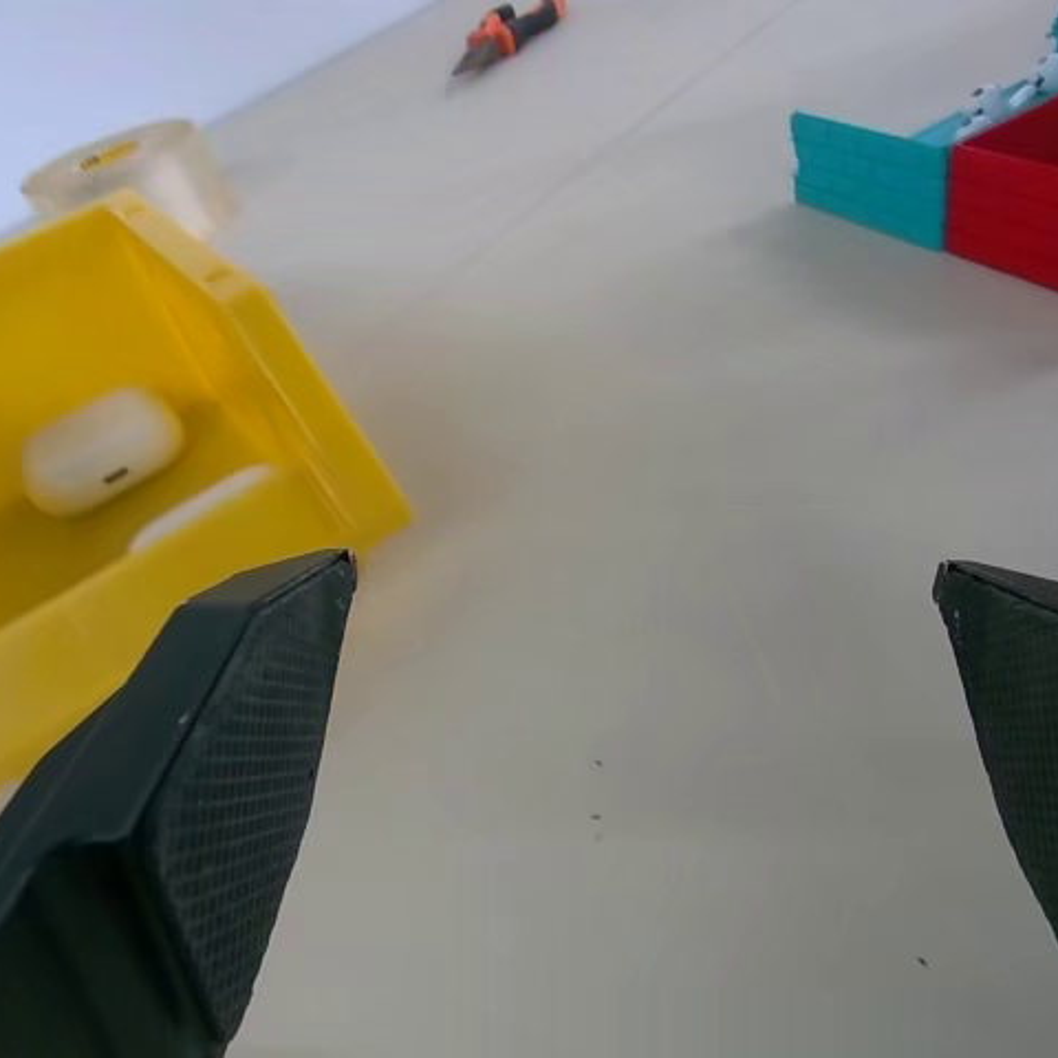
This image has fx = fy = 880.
Question: Actual length of the white case @ <102, 448>, please.
A) 2.5 cm
B) 5.3 cm
C) 11.2 cm
D) 23.5 cm
Answer: B)

Question: I need to know which of the white case @ <102, 448> and the yellow bin @ <298, 422> is farther from the camera.
A) the yellow bin
B) the white case
Answer: B)

Question: Measure the width of the white case @ <102, 448> from the image.
A) 0.8 cm
B) 0.4 cm
C) 1.6 cm
D) 3.3 cm
Answer: D)

Question: What is the distance between the yellow bin @ <298, 422> and the white case @ <102, 448>, measured point to point?
A) 6.7 cm
B) 10.4 cm
C) 16.2 cm
Answer: B)

